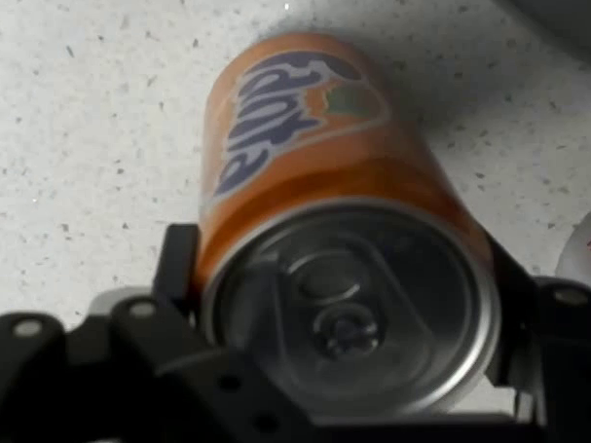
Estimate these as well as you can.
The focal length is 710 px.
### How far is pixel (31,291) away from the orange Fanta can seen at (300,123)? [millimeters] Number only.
149

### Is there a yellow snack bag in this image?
No.

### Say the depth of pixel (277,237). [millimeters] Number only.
135

